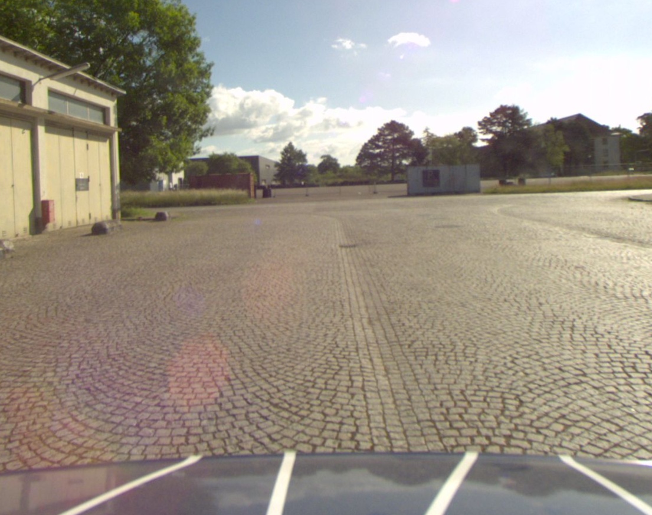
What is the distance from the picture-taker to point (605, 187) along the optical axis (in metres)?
43.8

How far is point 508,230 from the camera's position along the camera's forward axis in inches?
612

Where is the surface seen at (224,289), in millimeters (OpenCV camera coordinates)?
(-1623, 475, 8429)

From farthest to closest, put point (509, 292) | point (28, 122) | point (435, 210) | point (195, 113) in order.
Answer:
point (195, 113) > point (435, 210) > point (28, 122) > point (509, 292)

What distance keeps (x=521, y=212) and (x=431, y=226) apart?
652 centimetres

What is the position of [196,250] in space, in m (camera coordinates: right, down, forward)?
(-3.25, -0.21, 13.15)

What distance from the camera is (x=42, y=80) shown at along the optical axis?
16.0 meters

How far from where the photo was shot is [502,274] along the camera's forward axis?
9.03 metres

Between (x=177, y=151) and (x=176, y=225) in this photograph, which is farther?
(x=177, y=151)

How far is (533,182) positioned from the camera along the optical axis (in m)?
50.0

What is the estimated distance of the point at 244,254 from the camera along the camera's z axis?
491 inches

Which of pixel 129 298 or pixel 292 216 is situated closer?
pixel 129 298

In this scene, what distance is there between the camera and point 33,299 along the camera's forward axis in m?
7.77

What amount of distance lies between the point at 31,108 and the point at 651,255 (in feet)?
55.0

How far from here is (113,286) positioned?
28.5 feet

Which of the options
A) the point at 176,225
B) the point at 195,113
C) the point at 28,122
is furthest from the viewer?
the point at 195,113

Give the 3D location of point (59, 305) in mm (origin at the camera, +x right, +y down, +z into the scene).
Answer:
(-3755, 658, 7434)

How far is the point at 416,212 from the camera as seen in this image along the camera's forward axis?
24.1 m

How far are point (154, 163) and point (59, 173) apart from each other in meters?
6.86

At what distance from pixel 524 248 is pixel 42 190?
46.2 feet

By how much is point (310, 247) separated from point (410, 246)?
8.06ft

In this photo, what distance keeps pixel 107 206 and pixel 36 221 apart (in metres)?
5.28
